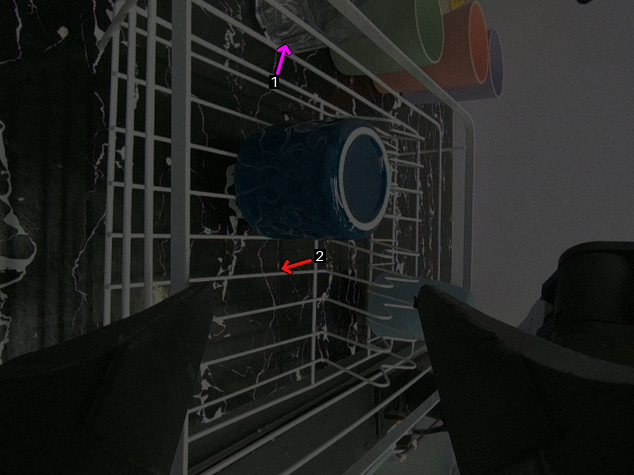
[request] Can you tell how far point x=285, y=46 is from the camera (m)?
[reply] 0.359 m.
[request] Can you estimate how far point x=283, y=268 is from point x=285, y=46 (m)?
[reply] 0.209 m.
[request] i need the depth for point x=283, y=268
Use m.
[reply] 0.364 m.
